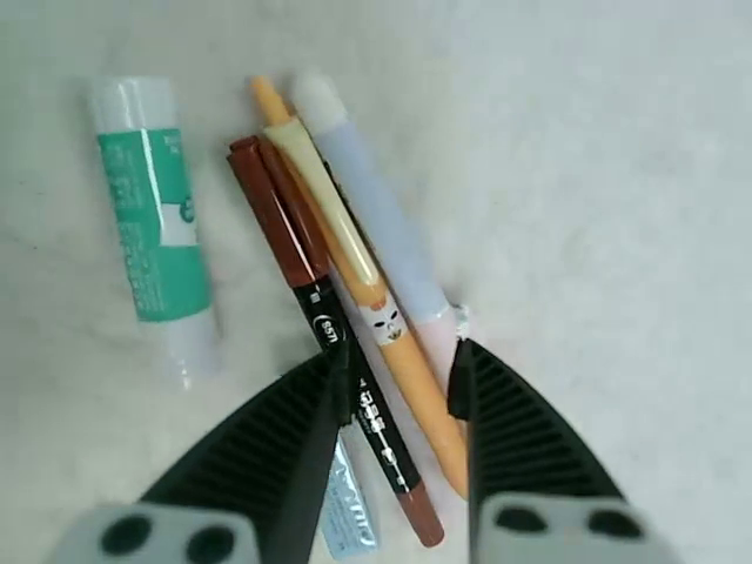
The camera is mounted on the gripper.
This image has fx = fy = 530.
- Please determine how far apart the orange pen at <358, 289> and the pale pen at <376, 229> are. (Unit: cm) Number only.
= 1.8
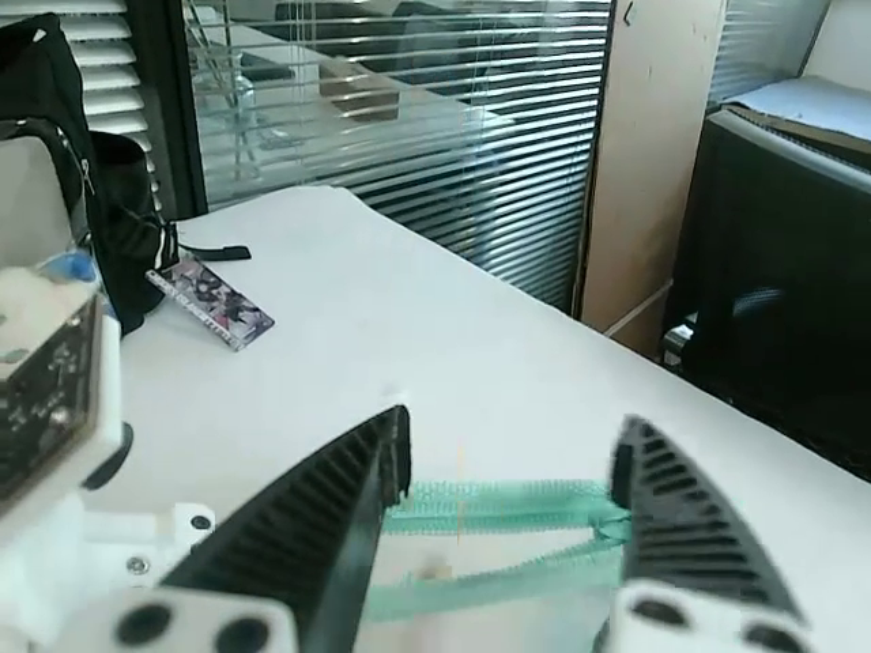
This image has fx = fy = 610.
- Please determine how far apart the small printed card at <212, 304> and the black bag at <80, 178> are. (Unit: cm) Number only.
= 13.8
